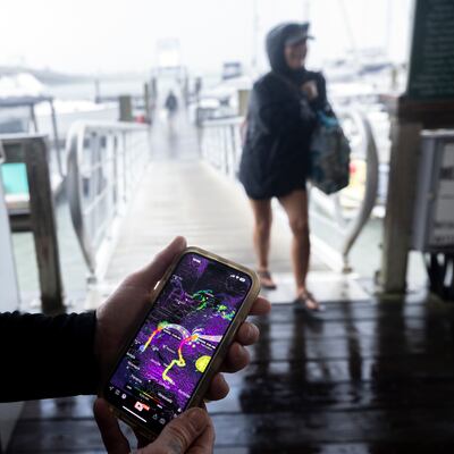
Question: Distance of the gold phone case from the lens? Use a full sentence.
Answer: The range from the camera to the gold phone case is 46.1 cm.

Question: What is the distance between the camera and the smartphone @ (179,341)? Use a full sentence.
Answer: From the lens, the smartphone @ (179,341) is about 47.3 cm away.

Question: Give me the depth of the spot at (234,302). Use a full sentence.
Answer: The spot at (234,302) has a depth from the camera of 47.9 cm.

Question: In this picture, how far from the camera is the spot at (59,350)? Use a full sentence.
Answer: Along the camera's viewing axis, the spot at (59,350) is 46.6 cm out.

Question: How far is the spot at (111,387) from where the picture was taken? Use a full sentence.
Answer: The z-distance from the camera to the spot at (111,387) is 46.4 cm.

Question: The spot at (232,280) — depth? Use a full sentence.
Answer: The camera sees the spot at (232,280) at a depth of 48.9 cm.

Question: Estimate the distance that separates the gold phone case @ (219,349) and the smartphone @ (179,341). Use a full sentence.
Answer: The vector from the gold phone case @ (219,349) to the smartphone @ (179,341) has a length of 3.1 cm.

